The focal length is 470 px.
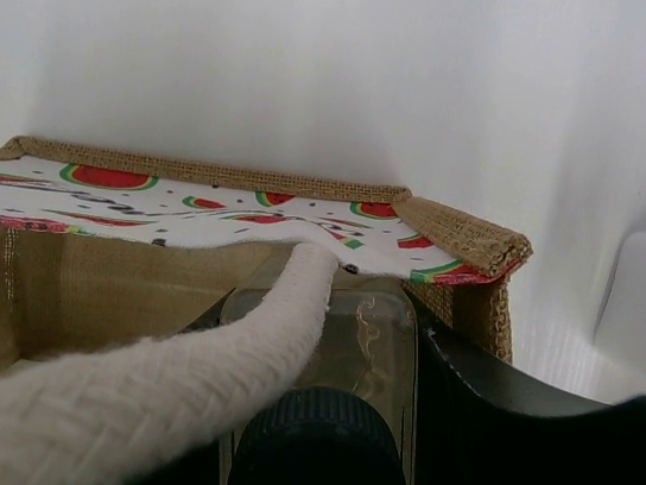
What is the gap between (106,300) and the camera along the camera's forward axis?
0.254 metres

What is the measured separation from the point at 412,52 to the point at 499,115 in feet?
0.193

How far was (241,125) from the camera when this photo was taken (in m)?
0.252

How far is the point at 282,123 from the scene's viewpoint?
0.252 metres

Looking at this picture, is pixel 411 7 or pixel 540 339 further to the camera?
pixel 540 339

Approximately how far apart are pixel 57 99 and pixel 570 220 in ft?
0.957

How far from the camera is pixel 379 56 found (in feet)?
0.814

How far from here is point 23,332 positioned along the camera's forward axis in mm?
236

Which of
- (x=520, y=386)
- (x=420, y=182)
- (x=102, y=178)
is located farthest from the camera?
(x=420, y=182)

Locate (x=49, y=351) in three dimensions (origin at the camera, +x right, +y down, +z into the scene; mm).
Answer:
(-144, 57, 246)

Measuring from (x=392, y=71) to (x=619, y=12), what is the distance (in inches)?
5.07

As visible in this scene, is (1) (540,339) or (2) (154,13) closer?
(2) (154,13)

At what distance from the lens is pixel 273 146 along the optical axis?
254mm

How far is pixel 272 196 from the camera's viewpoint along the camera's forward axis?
245 mm

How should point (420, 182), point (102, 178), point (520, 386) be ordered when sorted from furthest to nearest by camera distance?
point (420, 182) → point (102, 178) → point (520, 386)

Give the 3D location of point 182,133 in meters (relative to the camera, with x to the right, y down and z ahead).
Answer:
(-0.076, -0.059, 0.253)

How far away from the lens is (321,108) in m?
0.251

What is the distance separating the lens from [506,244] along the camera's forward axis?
0.114 m

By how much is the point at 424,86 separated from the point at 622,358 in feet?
0.589

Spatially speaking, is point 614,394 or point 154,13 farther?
point 614,394

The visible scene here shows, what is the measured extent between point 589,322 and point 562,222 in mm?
62

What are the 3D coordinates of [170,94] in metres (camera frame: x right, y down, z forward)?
(-0.082, -0.080, 0.250)

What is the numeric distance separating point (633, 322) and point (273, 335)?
239 millimetres
